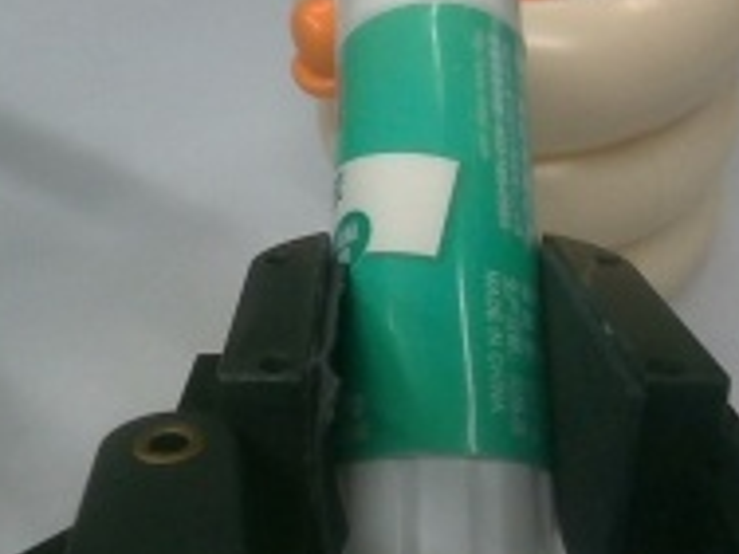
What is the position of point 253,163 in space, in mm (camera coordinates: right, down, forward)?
(-39, -38, 286)

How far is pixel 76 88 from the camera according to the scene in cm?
32.7

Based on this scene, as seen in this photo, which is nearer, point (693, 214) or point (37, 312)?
point (693, 214)

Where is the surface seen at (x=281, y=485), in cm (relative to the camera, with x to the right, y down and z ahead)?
(-0.7, 1.7, 7.0)

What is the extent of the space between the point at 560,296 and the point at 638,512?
0.02 m

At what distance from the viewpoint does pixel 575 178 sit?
0.17 m

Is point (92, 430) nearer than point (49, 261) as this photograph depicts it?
Yes

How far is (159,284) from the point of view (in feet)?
0.84

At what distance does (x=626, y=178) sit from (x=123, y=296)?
15.0 centimetres

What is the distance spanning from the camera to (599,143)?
6.55 inches

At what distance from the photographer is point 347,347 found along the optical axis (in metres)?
0.08

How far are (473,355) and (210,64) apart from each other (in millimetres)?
272

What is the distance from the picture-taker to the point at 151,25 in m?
0.35

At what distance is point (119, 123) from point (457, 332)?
0.26m

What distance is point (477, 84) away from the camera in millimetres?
91

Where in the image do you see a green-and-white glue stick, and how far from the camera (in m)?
(438, 288), 0.081 m

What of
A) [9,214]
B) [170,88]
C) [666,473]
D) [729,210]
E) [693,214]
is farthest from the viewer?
[170,88]

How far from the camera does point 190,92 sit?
317 mm
